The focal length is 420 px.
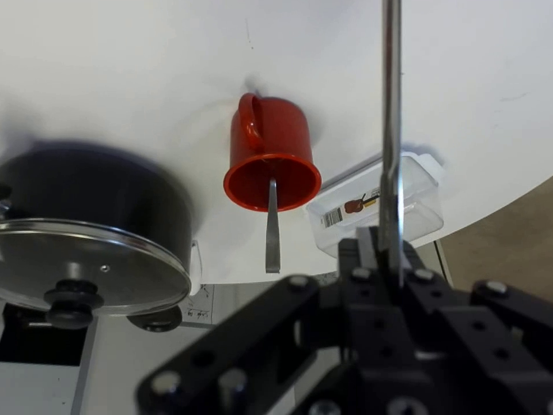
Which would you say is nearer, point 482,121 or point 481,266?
point 482,121

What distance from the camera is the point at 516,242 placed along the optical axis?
2337mm

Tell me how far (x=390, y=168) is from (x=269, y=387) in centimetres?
7.8

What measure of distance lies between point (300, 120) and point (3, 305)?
1156 mm

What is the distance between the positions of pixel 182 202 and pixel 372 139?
0.767 feet

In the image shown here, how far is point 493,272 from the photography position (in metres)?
2.65

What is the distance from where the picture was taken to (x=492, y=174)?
521 millimetres

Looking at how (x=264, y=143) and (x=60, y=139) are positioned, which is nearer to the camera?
(x=264, y=143)

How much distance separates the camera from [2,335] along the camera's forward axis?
1.15 m

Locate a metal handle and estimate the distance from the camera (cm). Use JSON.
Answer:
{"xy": [272, 236], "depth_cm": 42.5}

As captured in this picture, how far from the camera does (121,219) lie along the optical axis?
406 millimetres

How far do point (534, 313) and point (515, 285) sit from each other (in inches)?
125.72

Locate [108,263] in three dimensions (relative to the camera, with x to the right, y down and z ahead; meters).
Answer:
(-0.163, 0.055, 0.418)

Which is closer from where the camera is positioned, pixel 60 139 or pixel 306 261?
pixel 60 139

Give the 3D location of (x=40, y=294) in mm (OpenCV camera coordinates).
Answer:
(-263, 97, 480)

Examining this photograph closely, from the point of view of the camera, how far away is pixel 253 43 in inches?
14.01

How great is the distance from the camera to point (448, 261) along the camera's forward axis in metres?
2.51

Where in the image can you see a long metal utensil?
(393, 115)

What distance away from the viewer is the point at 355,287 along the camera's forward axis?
0.12m
